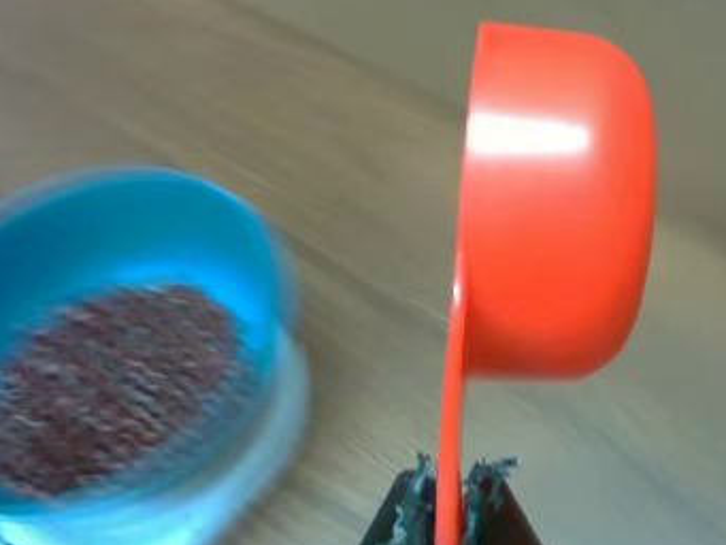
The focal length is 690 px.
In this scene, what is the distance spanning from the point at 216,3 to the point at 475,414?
0.46 m

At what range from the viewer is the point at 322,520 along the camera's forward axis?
0.35 metres

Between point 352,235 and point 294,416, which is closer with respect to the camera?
point 294,416

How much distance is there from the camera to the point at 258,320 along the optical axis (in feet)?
1.19

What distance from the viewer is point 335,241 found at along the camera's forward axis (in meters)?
0.46

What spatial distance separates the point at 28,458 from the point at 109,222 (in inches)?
4.54

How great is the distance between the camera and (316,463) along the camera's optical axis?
1.209 feet

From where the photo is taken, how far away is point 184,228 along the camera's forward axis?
14.60 inches

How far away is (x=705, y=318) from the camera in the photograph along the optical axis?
1.278 feet

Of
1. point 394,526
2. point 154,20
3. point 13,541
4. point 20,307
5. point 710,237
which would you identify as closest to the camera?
point 394,526

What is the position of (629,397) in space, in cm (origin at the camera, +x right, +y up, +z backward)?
(14.7, -6.9, -36.7)

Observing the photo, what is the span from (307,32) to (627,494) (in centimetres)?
44.9

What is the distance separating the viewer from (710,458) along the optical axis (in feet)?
1.11

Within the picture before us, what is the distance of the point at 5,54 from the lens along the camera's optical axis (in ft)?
2.06

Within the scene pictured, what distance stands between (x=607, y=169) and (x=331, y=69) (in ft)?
1.66

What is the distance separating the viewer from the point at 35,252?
0.36m

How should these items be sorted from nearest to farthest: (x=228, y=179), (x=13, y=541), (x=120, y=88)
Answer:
(x=13, y=541)
(x=228, y=179)
(x=120, y=88)

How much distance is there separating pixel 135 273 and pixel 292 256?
10.3 centimetres

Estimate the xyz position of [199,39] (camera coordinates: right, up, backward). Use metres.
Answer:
(-0.138, 0.201, -0.616)

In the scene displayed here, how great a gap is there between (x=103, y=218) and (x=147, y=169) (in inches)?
6.46

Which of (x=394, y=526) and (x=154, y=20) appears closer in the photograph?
(x=394, y=526)

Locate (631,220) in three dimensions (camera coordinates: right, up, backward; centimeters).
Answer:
(3.8, 0.7, -9.3)

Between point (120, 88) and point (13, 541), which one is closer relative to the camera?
point (13, 541)
